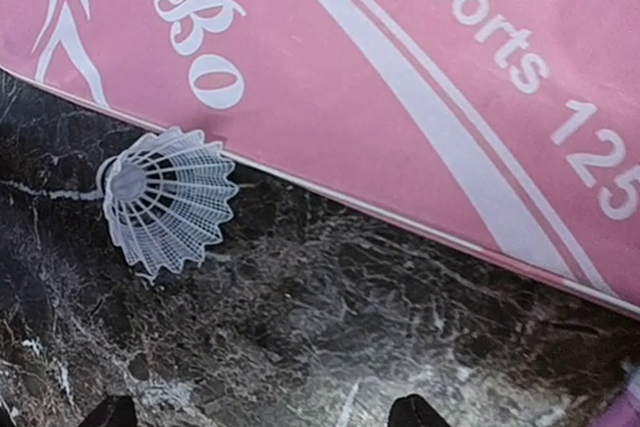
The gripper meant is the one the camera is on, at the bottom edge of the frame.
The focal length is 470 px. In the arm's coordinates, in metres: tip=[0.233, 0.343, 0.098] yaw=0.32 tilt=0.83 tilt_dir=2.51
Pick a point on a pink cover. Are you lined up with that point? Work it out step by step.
Pink cover: at (439, 65)
Going straight down, the gripper lands at: (388, 358)
Error right in the picture ≈ 0.029 m
Error up in the picture ≈ 0.106 m
Picture right, in the arm's axes = (cos(yaw), sin(yaw)) = (cos(0.32), sin(0.32)) = (0.949, 0.315)
Picture up, in the arm's axes = (-sin(yaw), cos(yaw)) = (-0.315, 0.949)
Move = error right × picture right + error up × picture up = 0.029 × (0.949, 0.315) + 0.106 × (-0.315, 0.949) = (-0.006, 0.110) m
New position = tip + move = (0.233, 0.343) + (-0.006, 0.110) = (0.227, 0.453) m
Length of the move = √((-0.006)² + 0.110²) = 0.110 m
Lined up (within 0.02 m)? 0.110 ≥ 0.02, so no
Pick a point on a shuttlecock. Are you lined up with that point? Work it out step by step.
Shuttlecock: at (178, 199)
Going straight down, the gripper lands at: (388, 358)
Error right in the picture ≈ -0.101 m
Error up in the picture ≈ 0.070 m
Picture right, in the arm's axes = (cos(yaw), sin(yaw)) = (cos(0.32), sin(0.32)) = (0.949, 0.315)
Picture up, in the arm's axes = (-sin(yaw), cos(yaw)) = (-0.315, 0.949)
Move = error right × picture right + error up × picture up = -0.101 × (0.949, 0.315) + 0.070 × (-0.315, 0.949) = (-0.118, 0.035) m
New position = tip + move = (0.233, 0.343) + (-0.118, 0.035) = (0.115, 0.378) m
Length of the move = √((-0.118)² + 0.035²) = 0.123 m
Lined up (within 0.02 m)? 0.123 ≥ 0.02, so no
